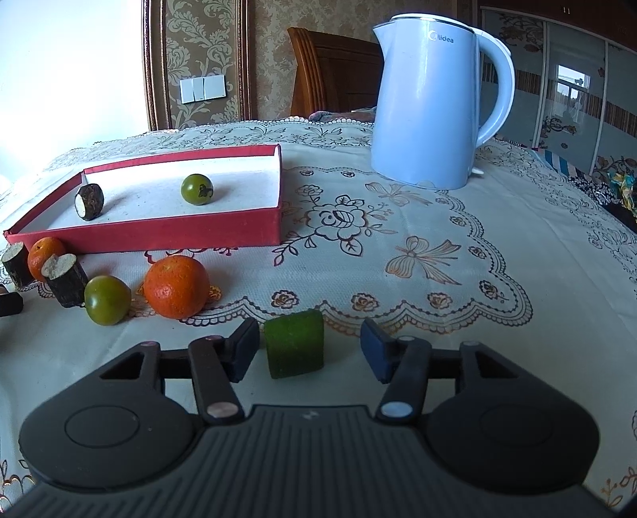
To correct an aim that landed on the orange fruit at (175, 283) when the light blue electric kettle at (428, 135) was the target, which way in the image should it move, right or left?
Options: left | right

right

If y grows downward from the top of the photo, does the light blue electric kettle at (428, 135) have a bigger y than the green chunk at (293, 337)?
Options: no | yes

no

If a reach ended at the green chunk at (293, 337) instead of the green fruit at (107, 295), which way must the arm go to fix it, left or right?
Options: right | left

left

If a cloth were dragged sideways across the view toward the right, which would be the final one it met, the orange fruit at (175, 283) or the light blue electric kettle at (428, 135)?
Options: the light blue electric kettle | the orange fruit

the light blue electric kettle

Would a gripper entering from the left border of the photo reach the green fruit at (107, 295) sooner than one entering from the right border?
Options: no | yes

yes

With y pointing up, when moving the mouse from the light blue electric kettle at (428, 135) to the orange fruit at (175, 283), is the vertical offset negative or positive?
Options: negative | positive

negative

